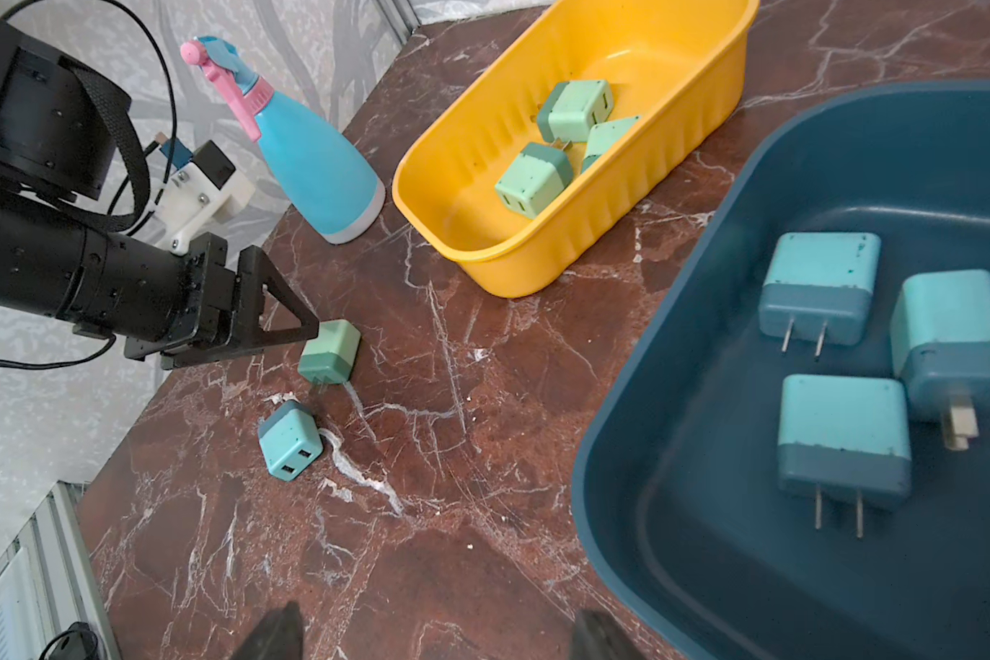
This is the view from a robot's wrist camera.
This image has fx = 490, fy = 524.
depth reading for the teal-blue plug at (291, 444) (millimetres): 371
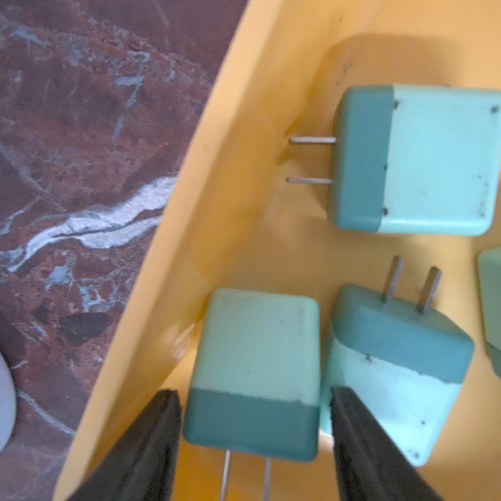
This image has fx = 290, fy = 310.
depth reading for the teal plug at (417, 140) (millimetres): 85
